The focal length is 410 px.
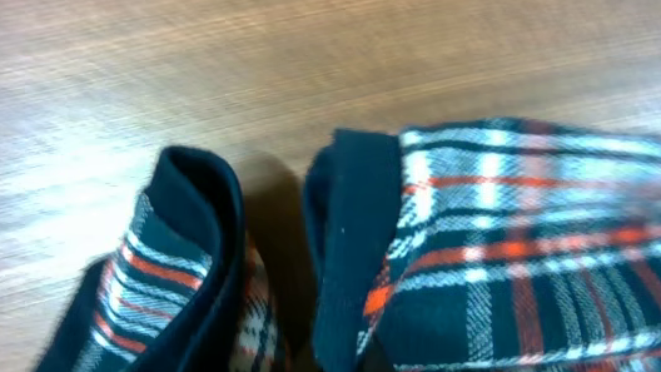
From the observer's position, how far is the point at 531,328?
0.489ft

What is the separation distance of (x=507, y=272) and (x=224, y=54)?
0.465 ft

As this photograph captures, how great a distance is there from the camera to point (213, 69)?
16.8 cm

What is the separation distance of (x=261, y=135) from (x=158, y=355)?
0.295 feet

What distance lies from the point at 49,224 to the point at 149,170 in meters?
0.04

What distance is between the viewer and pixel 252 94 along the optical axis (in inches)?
6.59

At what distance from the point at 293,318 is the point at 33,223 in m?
0.11

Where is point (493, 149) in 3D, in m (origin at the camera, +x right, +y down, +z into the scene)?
(0.065, -0.014, 0.159)

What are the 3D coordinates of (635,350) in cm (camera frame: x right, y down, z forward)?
(11.9, 6.4, 14.9)

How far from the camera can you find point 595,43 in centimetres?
17.3

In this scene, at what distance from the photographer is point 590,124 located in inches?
6.72

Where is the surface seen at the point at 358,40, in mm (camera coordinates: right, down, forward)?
(12, -60, 170)

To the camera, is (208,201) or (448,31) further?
(448,31)

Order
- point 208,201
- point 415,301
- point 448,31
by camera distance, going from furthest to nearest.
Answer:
point 448,31 → point 415,301 → point 208,201

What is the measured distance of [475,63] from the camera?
17.1 cm

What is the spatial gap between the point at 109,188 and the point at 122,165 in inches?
0.40

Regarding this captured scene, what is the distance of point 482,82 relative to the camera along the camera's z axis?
0.17 m

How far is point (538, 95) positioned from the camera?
17.1cm

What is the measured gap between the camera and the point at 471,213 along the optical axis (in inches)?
6.06

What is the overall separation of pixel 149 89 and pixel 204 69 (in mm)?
23

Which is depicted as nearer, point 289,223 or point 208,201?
point 208,201

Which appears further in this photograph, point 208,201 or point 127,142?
point 127,142

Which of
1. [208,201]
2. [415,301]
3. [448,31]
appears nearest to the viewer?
[208,201]
